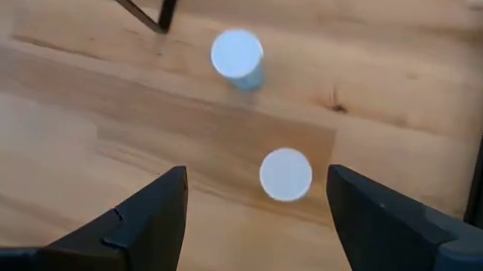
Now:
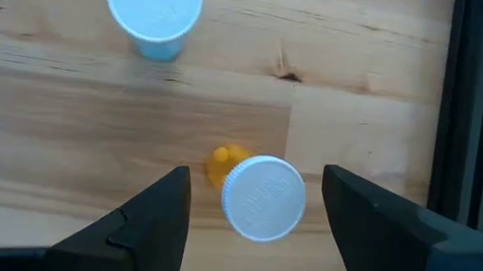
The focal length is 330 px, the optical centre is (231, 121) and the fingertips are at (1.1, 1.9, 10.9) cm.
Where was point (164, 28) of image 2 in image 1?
[238, 71]
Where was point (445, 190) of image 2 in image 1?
[476, 214]
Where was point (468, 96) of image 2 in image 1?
out of view
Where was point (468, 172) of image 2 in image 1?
out of view
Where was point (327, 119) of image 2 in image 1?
[367, 142]
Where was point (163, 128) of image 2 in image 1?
[244, 135]
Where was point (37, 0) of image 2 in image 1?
[180, 51]
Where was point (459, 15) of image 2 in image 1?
out of view
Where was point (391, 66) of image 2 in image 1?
[430, 107]
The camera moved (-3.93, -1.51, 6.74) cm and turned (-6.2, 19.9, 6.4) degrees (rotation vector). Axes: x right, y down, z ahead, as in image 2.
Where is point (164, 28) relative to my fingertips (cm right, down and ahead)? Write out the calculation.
In image 1: (238, 71)
Lens distortion: small
Without the rotation = (238, 71) rotated by (6.2, -19.9, -6.4) degrees = (110, 36)
Shift in x = 110 - 164 = -54 px
Pixels from centre = 110 - 231 = -121 px
Depth = (focal length * move right - pixels from centre * move ahead) / shift = (330 * (-3.93) - (-121) * 6.74) / (-54) = (-1296.9 - (-815.54)) / (-54) = -481.36 / (-54) = 8.9 cm
Right of the camera = (x - centre x) * depth / focal length = (164 - 231) * 8.9 / 330 = -1.8 cm
Down from the camera = (y - centre y) * depth / focal length = (28 - 121) * 8.9 / 330 = -2.5 cm
Offset = (right, down, depth) - fingertips = (-1.8, -2.5, 8.9) - (1.1, 1.9, 10.9) = (-2.9, -4.4, -2.0) cm
If I closed now, would that point be between the fingertips? no
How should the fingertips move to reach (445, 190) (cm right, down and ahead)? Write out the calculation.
In image 1: (476, 214)
Lens distortion: small
Without the rotation = (476, 214) rotated by (6.2, -19.9, -6.4) degrees = (332, 147)
Shift in x = 332 - 445 = -113 px
Pixels from centre = 332 - 231 = 101 px
Depth = (focal length * move right - pixels from centre * move ahead) / shift = (330 * (-3.93) - 101 * 6.74) / (-113) = (-1296.9 - 680.74) / (-113) = -1977.64 / (-113) = 17.5 cm
Right of the camera ≈ 11.5 cm
Down from the camera ≈ 3.7 cm
Offset = (right, down, depth) - fingertips = (11.5, 3.7, 17.5) - (1.1, 1.9, 10.9) = (10.4, 1.8, 6.6) cm
If I closed now, would that point be between the fingertips? no
